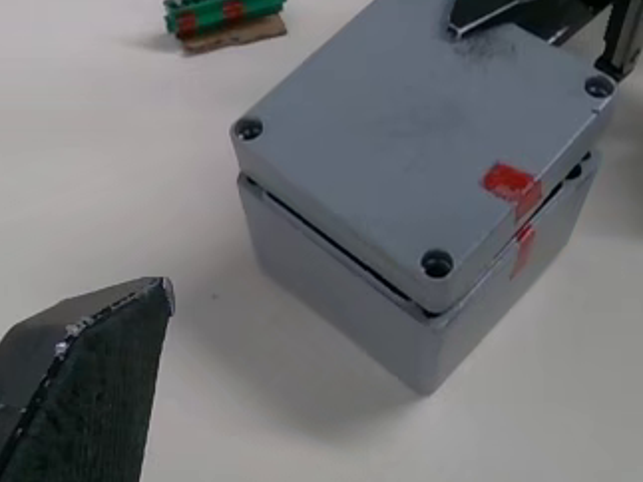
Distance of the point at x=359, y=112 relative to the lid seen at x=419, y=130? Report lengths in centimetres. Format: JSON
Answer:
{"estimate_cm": 1.6}
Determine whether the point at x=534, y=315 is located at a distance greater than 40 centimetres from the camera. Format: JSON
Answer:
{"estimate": false}
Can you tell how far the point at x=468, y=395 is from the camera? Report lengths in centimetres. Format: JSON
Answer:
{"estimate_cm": 22.0}
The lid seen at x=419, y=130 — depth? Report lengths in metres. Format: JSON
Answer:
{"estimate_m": 0.196}
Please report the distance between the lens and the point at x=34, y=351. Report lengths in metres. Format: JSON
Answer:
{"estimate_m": 0.074}
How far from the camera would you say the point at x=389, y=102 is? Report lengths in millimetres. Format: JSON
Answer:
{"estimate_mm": 202}
